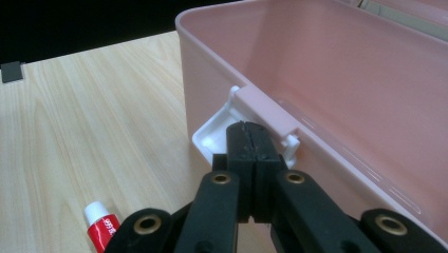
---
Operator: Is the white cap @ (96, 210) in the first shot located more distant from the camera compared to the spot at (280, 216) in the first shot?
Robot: yes
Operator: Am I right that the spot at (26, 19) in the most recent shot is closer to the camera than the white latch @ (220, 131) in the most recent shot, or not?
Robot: no
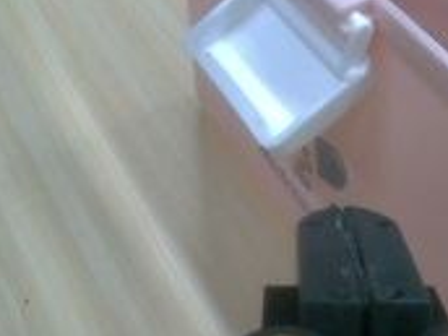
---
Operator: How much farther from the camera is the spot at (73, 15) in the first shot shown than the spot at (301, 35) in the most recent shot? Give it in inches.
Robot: 8.7 inches
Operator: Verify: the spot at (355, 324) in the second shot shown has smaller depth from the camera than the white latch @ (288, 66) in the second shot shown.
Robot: yes
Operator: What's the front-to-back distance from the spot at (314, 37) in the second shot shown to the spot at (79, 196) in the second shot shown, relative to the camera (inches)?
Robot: 4.6 inches
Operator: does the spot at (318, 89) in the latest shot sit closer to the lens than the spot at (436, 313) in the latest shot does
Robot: no
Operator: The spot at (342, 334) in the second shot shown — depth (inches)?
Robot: 2.8 inches
